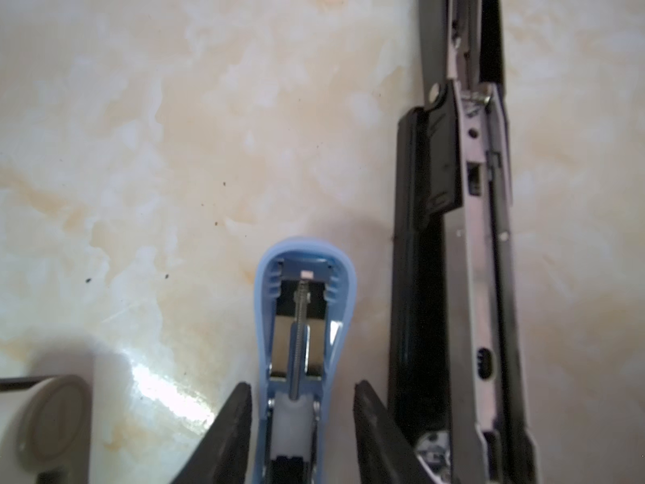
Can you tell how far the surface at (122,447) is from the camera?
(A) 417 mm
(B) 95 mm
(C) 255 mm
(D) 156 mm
(B)
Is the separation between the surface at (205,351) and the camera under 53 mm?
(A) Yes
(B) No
(B)
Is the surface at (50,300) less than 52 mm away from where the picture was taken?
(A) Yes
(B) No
(B)
